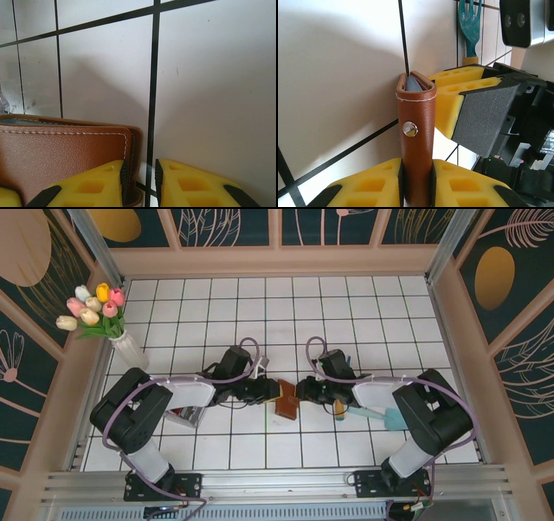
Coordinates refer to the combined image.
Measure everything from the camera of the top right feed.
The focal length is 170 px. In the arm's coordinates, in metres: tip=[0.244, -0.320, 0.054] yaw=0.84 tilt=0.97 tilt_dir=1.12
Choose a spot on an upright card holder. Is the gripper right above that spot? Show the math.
Upright card holder: at (416, 138)
Going straight down, the gripper lands at: (364, 144)
Error right in the image ~ -0.014 m (measured in the arm's xy plane; from this camera angle, the point appears right of the landing spot)
Error up in the image ~ 0.025 m
Image right, in the arm's axes = (cos(yaw), sin(yaw)) = (cos(0.84), sin(0.84)) = (0.667, 0.745)
Image up, in the arm's axes = (-sin(yaw), cos(yaw)) = (-0.745, 0.667)
Move = error right * image right + error up * image up = -0.014 * (0.667, 0.745) + 0.025 * (-0.745, 0.667) = (-0.028, 0.006) m
Target = tip + move = (0.244, -0.320) + (-0.028, 0.006) = (0.216, -0.314) m
Distance to move = sqrt((-0.028)**2 + 0.006**2) = 0.029 m
Lined up (within 0.02 m)? 0.029 >= 0.02, so no
